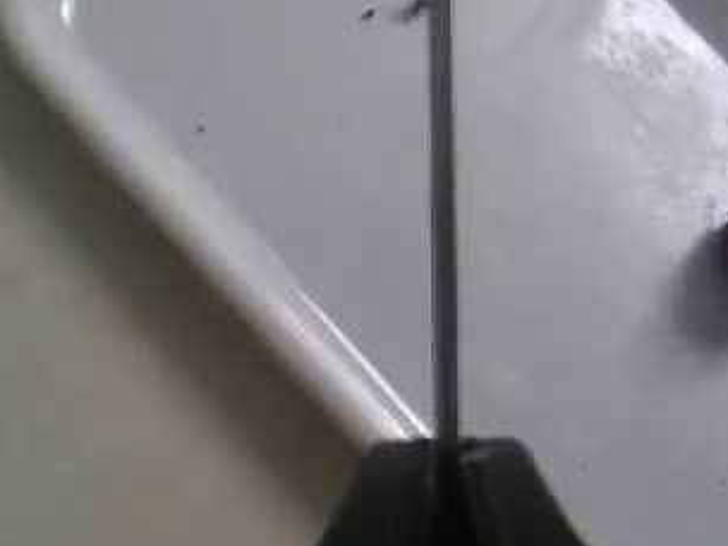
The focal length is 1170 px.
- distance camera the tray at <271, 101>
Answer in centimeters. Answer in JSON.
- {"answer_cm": 29.2}
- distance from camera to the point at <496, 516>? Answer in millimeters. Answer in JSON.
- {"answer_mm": 98}
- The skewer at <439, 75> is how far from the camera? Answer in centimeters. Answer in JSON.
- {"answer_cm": 30.8}
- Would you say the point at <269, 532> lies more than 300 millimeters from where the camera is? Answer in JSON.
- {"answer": false}
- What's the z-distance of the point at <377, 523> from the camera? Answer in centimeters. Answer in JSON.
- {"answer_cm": 9.7}
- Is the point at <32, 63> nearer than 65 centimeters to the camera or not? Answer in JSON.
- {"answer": true}
